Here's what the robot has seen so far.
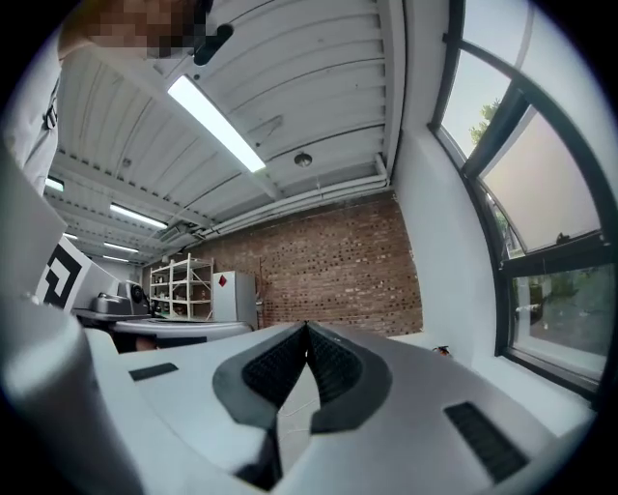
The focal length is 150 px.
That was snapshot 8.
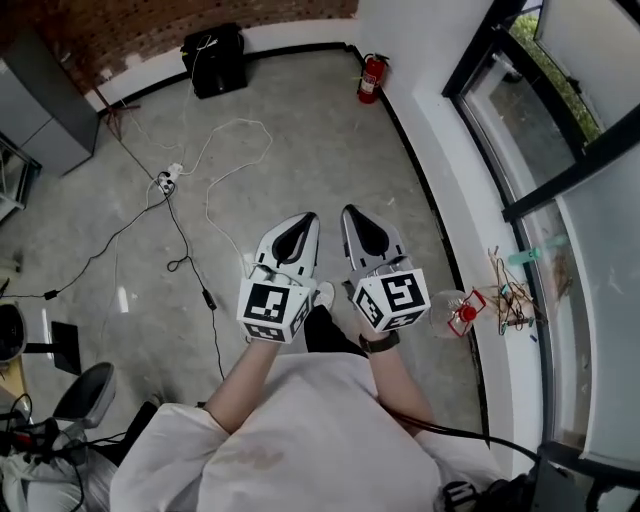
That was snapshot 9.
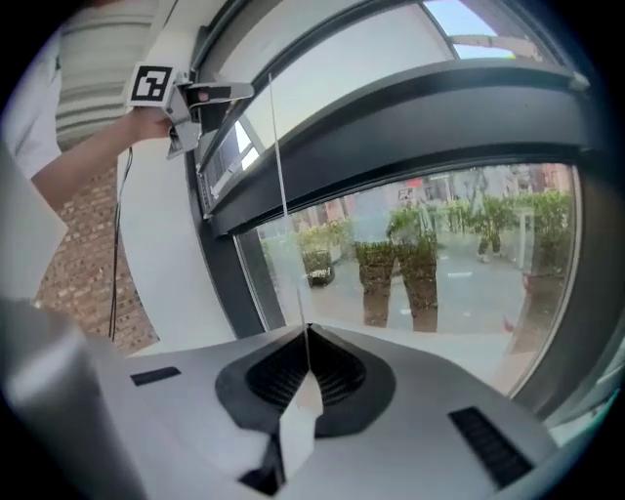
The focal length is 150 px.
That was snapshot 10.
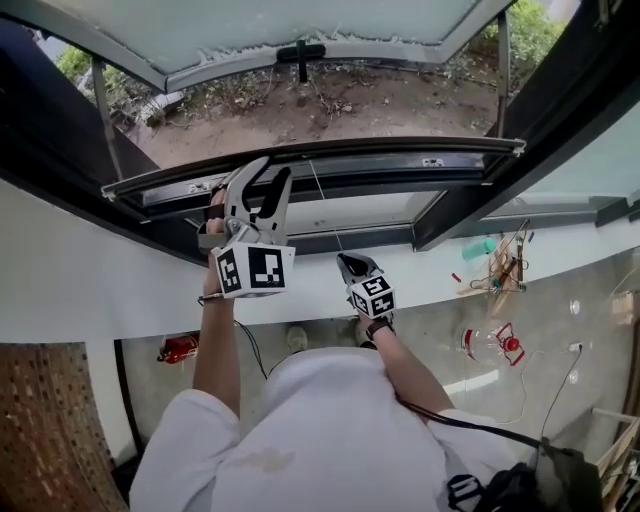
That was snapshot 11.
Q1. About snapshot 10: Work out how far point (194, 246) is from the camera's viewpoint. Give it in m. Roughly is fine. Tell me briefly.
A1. The estimated depth of point (194, 246) from the camera is 0.4 m.

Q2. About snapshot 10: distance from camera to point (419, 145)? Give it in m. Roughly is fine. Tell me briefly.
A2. From the lens, point (419, 145) is about 0.1 m away.

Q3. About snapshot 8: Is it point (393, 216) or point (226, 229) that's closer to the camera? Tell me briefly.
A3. Comparing point (393, 216) with point (226, 229), the nearer to the camera is point (393, 216).

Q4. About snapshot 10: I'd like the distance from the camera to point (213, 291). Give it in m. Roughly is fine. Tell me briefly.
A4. Along the camera's viewing axis, point (213, 291) is 0.5 m out.

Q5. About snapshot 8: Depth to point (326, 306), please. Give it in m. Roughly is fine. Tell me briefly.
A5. The distance from the camera to point (326, 306) is 2.0 m.

